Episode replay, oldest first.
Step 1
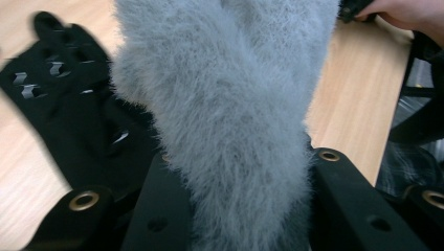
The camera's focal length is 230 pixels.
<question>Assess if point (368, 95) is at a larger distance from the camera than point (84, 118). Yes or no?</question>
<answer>Yes</answer>
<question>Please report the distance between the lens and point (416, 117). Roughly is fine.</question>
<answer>Roughly 44 cm</answer>
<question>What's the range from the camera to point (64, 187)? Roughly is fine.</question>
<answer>Roughly 20 cm</answer>
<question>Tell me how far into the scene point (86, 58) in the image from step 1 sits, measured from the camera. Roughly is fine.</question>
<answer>Roughly 23 cm</answer>
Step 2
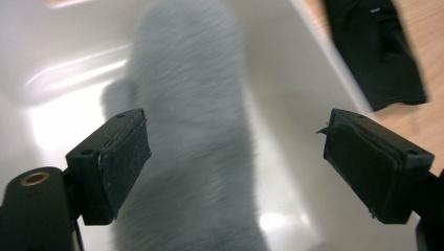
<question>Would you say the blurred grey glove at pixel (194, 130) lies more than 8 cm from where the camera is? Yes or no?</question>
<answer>Yes</answer>
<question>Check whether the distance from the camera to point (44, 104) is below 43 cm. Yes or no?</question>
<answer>Yes</answer>
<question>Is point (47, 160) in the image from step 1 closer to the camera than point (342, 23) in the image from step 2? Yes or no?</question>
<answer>Yes</answer>
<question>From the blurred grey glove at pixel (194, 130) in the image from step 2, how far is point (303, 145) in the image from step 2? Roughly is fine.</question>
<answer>Roughly 11 cm</answer>
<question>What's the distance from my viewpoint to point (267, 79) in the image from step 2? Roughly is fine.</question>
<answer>Roughly 22 cm</answer>
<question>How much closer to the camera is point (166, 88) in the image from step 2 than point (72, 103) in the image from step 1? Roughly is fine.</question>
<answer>5 cm</answer>
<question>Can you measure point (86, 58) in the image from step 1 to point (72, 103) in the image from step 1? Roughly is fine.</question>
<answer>Roughly 5 cm</answer>
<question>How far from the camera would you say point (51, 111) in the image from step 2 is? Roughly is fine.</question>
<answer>Roughly 18 cm</answer>
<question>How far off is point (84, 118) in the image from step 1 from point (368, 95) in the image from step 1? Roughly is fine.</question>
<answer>Roughly 35 cm</answer>
